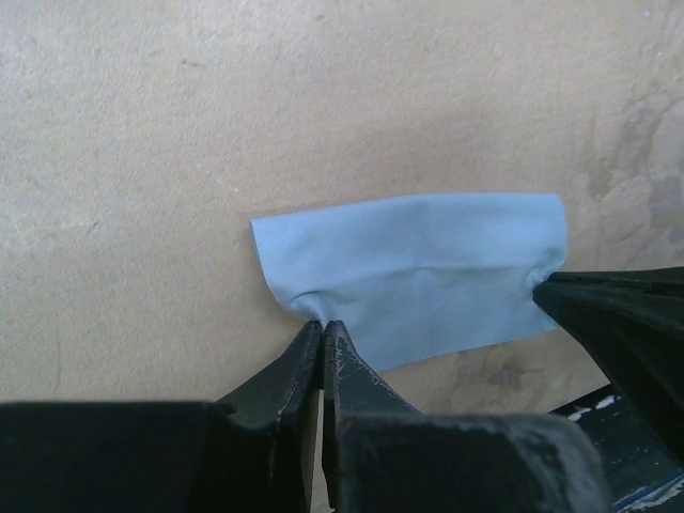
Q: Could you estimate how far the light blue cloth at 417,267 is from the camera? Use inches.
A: Around 6.6 in
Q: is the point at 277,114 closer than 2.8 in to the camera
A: No
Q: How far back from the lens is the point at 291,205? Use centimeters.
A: Around 15.6 cm
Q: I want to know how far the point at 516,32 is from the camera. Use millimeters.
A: Around 176 mm
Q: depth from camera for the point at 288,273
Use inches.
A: Around 5.9 in
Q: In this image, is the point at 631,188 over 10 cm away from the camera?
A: Yes
